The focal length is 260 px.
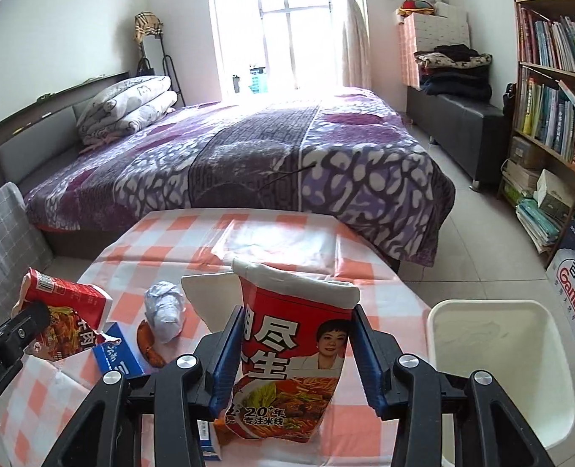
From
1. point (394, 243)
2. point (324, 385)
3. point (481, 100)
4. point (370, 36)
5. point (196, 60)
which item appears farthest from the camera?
point (196, 60)

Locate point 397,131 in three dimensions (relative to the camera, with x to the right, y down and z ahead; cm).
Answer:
(28.0, -26.8, 59.4)

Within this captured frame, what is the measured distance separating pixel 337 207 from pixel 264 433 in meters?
0.440

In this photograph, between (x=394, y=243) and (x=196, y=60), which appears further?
(x=196, y=60)

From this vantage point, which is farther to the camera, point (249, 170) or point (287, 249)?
point (249, 170)

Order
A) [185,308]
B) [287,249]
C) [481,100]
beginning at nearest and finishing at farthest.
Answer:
[185,308], [287,249], [481,100]

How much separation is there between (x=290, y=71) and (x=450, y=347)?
2.551 meters

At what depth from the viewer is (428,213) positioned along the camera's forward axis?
469 mm

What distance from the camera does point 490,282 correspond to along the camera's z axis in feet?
1.914

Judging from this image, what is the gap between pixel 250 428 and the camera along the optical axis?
101mm

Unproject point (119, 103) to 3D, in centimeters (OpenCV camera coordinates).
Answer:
(-105.2, -82.6, 122.4)

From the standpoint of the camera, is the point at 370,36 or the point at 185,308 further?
the point at 370,36

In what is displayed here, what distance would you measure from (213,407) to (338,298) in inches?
2.38

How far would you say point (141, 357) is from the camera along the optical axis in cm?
26.9

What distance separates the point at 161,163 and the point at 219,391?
26.93 inches

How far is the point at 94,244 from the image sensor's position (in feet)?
2.587

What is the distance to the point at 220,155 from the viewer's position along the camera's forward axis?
1.855 ft

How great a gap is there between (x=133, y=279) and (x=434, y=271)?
74.1 cm

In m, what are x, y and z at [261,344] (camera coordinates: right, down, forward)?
(-0.011, 0.044, 0.096)

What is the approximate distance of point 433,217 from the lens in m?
0.477

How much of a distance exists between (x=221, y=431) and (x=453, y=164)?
158.9 cm

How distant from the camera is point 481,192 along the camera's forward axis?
3.227ft

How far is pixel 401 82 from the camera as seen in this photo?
192.0 centimetres
